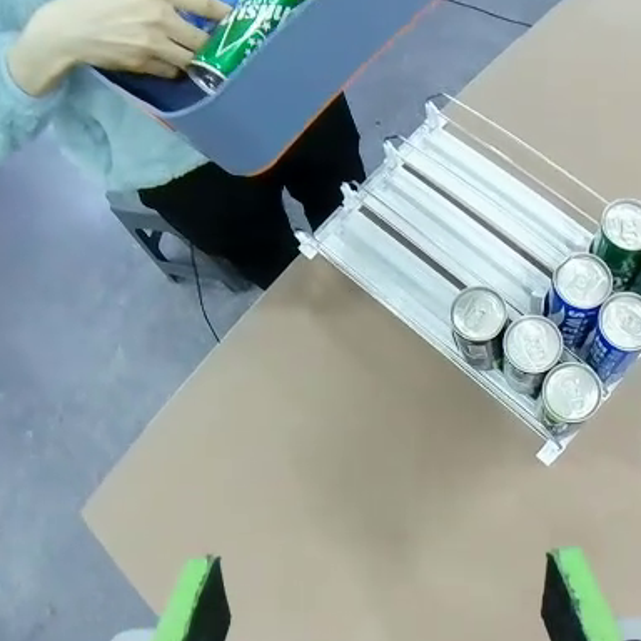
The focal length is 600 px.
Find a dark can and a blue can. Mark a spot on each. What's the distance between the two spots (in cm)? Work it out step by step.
Dark can: at (478, 314), depth ≈ 52.5 cm
Blue can: at (626, 326), depth ≈ 48.1 cm
Gap in the image plane ≈ 12.3 cm
Depth gap = 52.5 − 48.1 = 4.4 cm
Total distance = √(gap in the image plane² + depth gap²) = √(12.3² + 4.4²) = 13.1 cm
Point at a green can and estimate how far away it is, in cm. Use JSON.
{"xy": [626, 234], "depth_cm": 49.8}
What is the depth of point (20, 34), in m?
0.392
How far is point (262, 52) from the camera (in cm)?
35.9
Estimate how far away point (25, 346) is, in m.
1.786
